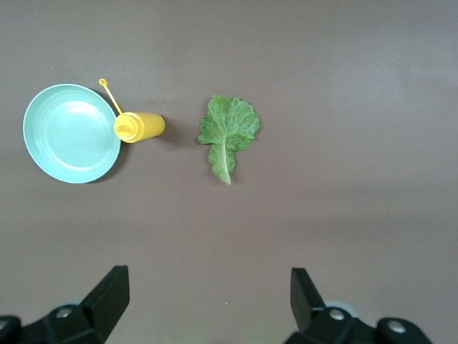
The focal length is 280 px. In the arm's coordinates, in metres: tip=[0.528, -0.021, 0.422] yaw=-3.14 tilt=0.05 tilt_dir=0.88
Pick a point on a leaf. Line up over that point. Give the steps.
Leaf: at (230, 125)
Going straight down, the gripper lands at: (230, 170)
Gap right in the image ≈ 0.000 m
Gap up in the image ≈ 0.091 m
Image right, in the arm's axes = (cos(yaw), sin(yaw)) = (cos(-3.14), sin(-3.14)) = (-1.000, -0.002)
Image up, in the arm's axes = (-sin(yaw), cos(yaw)) = (0.002, -1.000)
Move = gap right · image right + gap up · image up = 0.000 · (-1.000, -0.002) + 0.091 · (0.002, -1.000) = (0.000, -0.091) m
Goal = tip + move = (0.528, -0.021) + (0.000, -0.091) = (0.528, -0.112) m
Length of the move = √(0.000² + (-0.091)²) = 0.091 m
Lined up before the move (within 0.02 m)? 0.091 ≥ 0.02, so no
